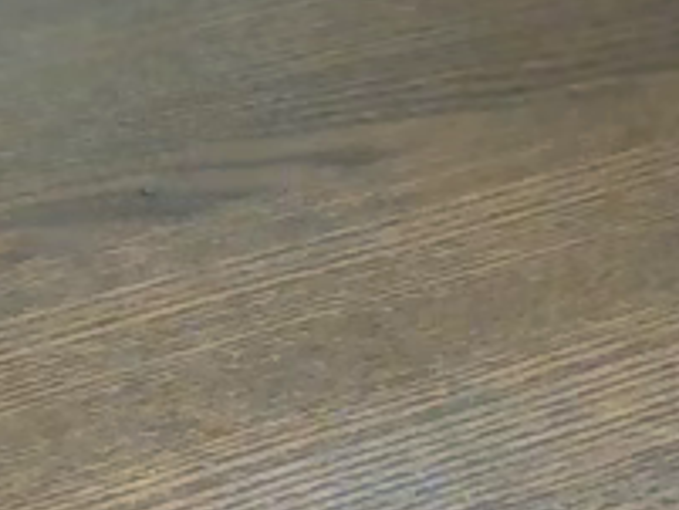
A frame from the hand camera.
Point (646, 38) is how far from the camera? 34.6 cm.
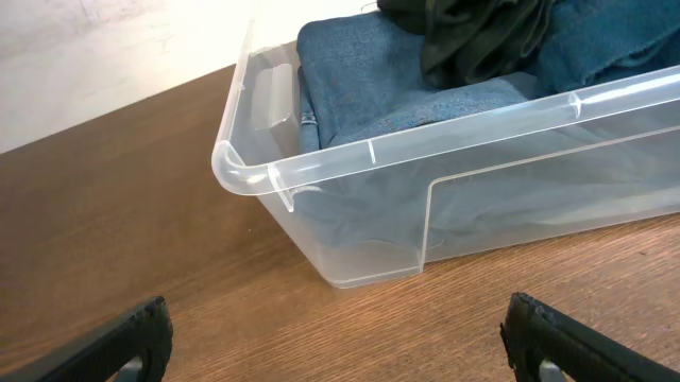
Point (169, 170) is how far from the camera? 40.4 cm.
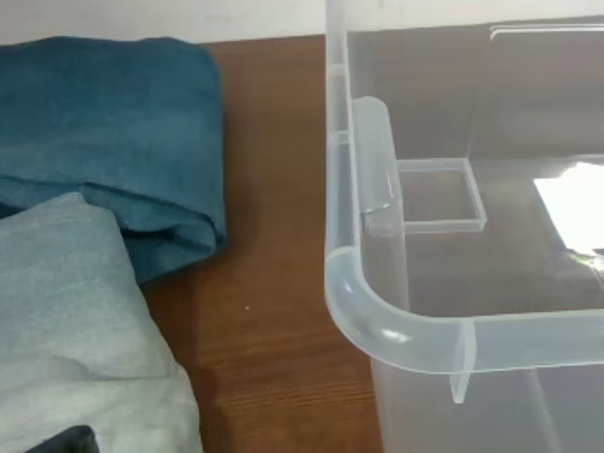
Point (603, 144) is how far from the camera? 38.0 cm.
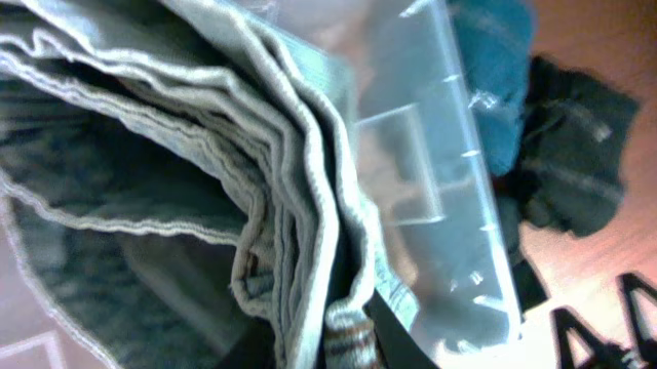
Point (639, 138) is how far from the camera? 49.5 cm.
